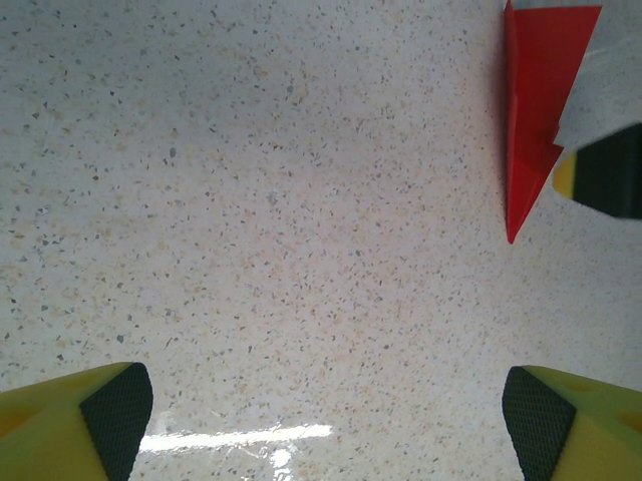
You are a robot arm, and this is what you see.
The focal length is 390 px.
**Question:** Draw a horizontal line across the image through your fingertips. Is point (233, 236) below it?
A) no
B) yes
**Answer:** A) no

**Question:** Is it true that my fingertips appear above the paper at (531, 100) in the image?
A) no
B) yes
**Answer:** A) no

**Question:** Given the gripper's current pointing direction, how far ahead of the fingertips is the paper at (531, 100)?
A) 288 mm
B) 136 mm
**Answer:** A) 288 mm

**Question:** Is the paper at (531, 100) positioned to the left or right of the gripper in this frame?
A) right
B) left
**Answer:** A) right

